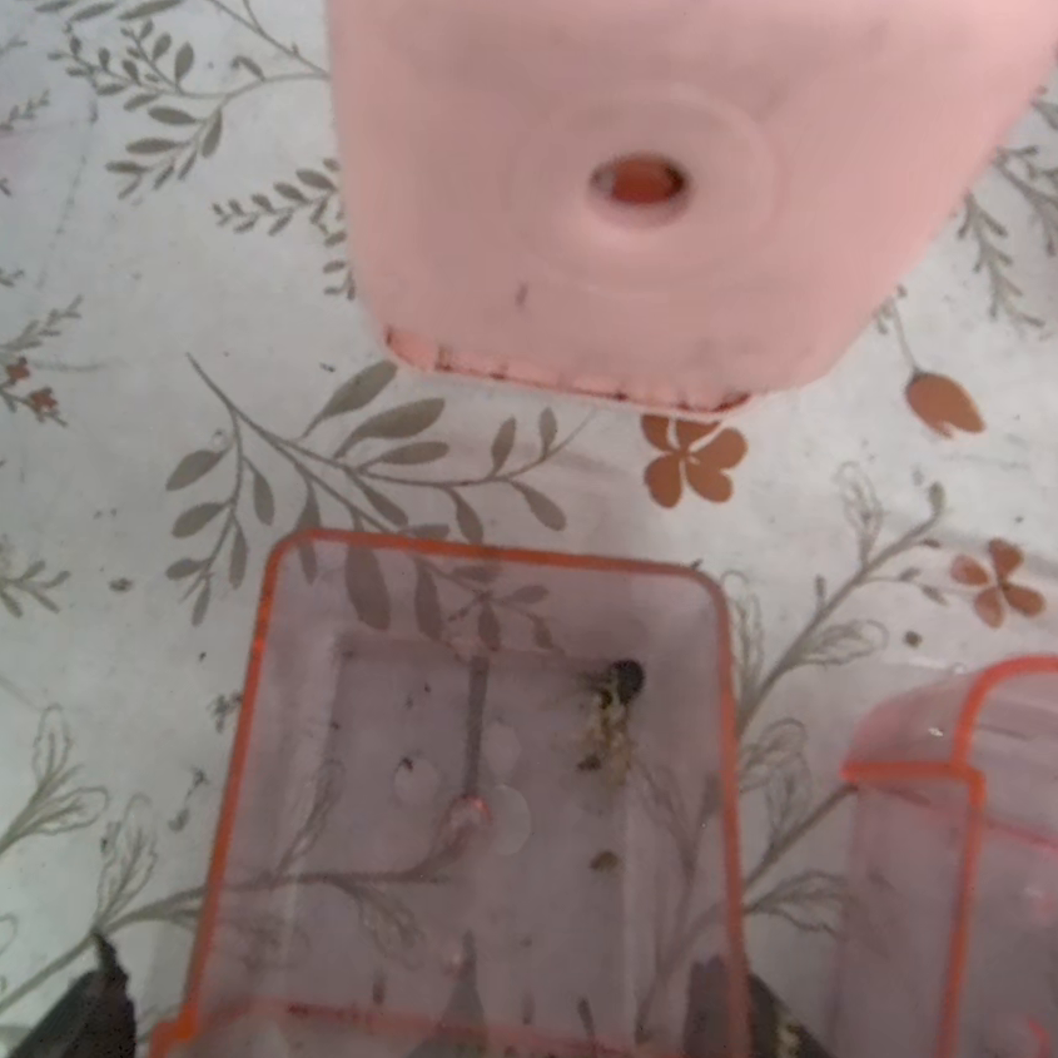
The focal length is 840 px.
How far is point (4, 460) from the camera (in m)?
0.13
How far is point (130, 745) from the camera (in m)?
0.12
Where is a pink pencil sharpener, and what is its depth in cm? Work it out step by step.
Pixel: (691, 38)
Opposite edges: (336, 112), (1019, 112)
Span in the image = 1019 − 336 = 683 px
Real span ≈ 5.1 cm
Distance = focal length × real span / span in the image = 840 × 5.1 / 683 = 6.3 cm
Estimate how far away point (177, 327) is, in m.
0.13
